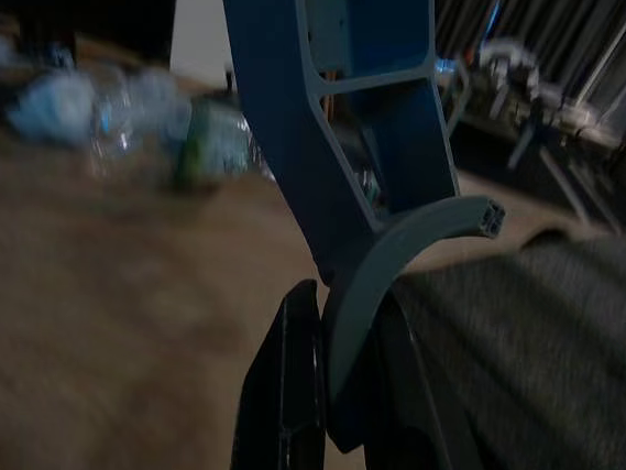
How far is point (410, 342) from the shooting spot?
2.99 inches

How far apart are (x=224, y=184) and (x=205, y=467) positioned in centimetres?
20.3

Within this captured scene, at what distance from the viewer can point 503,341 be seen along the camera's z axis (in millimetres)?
222

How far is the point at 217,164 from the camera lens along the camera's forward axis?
278 mm

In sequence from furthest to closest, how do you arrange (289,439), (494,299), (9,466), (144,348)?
(494,299)
(144,348)
(9,466)
(289,439)

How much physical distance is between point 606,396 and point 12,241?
28.9 centimetres

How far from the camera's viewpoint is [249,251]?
27.9cm

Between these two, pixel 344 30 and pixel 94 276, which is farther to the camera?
pixel 94 276

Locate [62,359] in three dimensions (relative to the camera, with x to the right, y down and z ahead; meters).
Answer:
(-0.102, 0.050, 0.180)

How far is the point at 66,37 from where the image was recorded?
1.327ft

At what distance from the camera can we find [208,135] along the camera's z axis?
278 mm

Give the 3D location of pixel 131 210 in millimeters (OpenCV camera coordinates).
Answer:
(-112, -15, 274)

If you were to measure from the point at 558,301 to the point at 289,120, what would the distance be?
228 millimetres

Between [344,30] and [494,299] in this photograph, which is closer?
[344,30]

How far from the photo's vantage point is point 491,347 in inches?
8.56

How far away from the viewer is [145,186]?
0.295m

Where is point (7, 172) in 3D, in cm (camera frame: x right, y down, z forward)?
(-18.7, -3.8, 27.0)

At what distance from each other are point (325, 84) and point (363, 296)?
0.136 ft

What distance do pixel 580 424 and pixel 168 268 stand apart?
0.204 m

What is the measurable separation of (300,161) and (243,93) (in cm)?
1.9

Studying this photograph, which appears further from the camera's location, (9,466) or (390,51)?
(9,466)

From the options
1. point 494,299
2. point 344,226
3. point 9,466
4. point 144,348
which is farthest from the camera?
point 494,299

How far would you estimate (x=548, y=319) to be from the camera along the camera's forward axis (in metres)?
0.240
